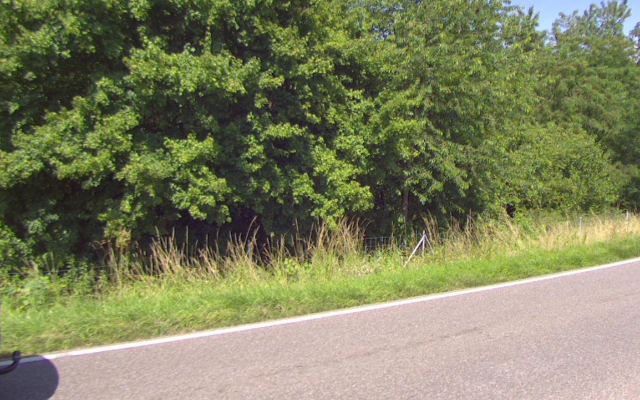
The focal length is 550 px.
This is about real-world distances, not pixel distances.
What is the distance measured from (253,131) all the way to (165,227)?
3477mm

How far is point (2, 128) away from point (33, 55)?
4.93 ft

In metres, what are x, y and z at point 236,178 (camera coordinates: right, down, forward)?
(-1.66, -0.41, 10.83)

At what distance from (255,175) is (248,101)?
143 cm

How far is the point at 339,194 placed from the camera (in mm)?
11872

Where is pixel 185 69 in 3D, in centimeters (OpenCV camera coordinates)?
(-246, -230, 1000)

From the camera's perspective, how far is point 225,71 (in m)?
9.57

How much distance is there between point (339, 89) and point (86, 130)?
5.84 meters

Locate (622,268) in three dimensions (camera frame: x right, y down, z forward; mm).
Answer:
(6017, 1312, 11045)

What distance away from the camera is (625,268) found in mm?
10580

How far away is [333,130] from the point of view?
12.9 meters

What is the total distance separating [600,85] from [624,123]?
3.32 metres

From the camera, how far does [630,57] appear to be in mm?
40470

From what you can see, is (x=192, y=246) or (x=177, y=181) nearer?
(x=177, y=181)

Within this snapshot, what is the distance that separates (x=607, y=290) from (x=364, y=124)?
6732 mm

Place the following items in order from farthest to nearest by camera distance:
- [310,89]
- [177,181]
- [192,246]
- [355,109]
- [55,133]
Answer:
[355,109] → [192,246] → [310,89] → [177,181] → [55,133]

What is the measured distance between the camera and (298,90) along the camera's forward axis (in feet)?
36.0

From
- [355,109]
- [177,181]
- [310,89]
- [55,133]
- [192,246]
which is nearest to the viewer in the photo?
[55,133]

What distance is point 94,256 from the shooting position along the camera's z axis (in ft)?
41.5

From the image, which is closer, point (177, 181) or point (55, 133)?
point (55, 133)

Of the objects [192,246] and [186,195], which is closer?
[186,195]

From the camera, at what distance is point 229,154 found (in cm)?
1225

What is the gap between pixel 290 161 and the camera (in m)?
11.6
